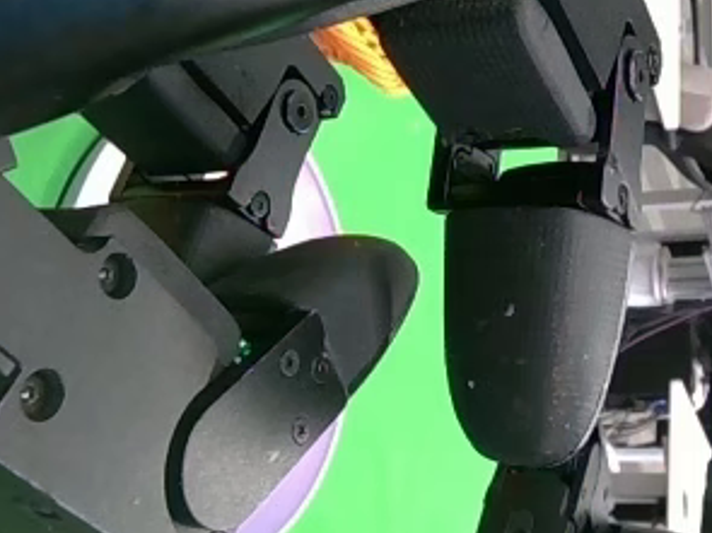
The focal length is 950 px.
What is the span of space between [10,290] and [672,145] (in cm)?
195.4

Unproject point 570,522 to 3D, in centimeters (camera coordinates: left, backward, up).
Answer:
(-6.0, -26.3, -7.2)

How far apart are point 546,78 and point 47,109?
0.06m

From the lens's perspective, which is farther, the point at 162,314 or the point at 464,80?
the point at 464,80

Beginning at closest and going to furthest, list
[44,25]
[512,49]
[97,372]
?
[44,25] < [97,372] < [512,49]

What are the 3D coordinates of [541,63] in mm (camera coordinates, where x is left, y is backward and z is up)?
(-22, -110, 24)

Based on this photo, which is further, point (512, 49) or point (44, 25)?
point (512, 49)

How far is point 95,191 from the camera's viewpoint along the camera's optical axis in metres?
0.35

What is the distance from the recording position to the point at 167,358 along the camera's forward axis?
0.292 ft

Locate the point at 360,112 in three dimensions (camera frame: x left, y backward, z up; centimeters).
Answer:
(-0.4, -55.9, 9.1)

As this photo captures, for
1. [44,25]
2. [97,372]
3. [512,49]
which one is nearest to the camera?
[44,25]

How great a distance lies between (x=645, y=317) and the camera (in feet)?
9.62

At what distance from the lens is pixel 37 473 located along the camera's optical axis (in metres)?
0.08

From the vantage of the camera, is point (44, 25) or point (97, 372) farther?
point (97, 372)

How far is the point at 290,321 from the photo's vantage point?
0.11 m

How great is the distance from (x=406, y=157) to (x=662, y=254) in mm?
2352

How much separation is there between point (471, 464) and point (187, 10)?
646mm

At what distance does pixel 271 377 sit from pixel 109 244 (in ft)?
0.08

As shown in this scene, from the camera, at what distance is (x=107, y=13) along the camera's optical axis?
6.0cm

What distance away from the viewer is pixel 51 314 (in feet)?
0.26

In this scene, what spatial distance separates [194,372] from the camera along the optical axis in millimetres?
92

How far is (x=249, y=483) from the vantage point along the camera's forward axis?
0.10m

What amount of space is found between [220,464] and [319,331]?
20 mm
